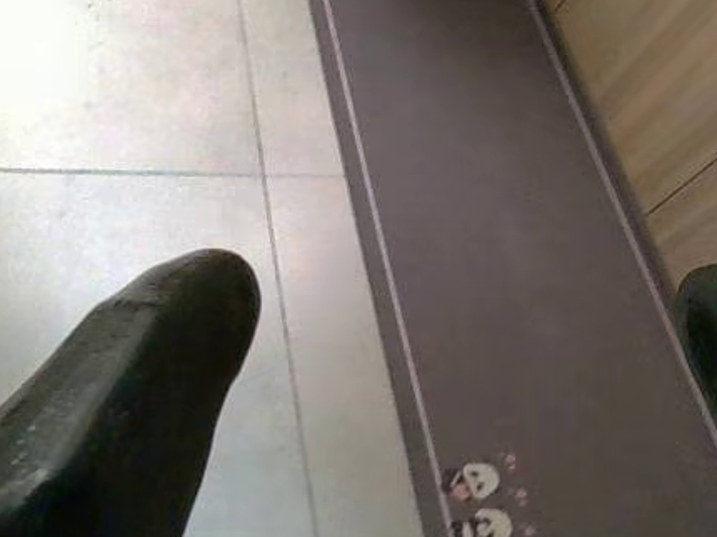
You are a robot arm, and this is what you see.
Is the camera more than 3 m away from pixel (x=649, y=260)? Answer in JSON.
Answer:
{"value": false}
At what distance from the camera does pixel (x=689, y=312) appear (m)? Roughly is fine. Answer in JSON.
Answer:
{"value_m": 0.09}
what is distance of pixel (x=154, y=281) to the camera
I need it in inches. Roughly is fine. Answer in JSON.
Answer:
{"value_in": 3}
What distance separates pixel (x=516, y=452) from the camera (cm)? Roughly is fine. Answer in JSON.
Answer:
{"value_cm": 89}
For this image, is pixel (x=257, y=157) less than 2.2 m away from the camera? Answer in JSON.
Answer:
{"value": true}
